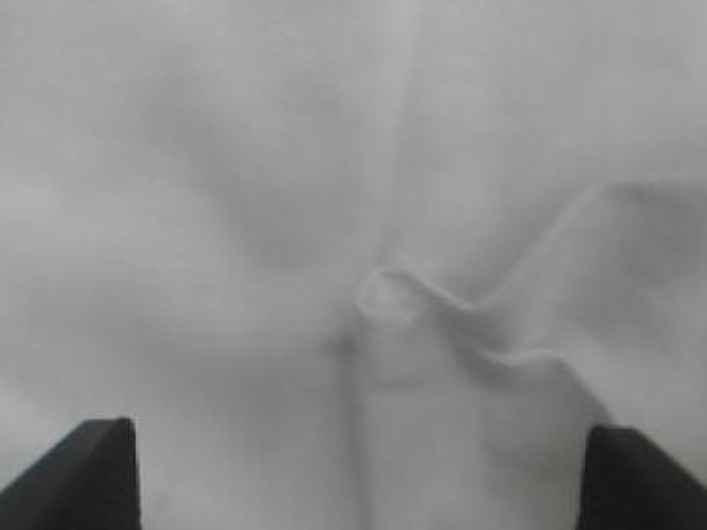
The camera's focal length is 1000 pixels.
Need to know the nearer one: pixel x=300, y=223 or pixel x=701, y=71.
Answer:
Looks like pixel x=701, y=71.
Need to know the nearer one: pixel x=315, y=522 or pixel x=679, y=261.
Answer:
Looks like pixel x=679, y=261.
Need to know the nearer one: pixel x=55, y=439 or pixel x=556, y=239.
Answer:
Looks like pixel x=556, y=239.
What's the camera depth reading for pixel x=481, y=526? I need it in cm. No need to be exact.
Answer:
Approximately 17cm.
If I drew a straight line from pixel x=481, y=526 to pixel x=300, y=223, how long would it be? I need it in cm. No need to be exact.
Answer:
Roughly 6cm.
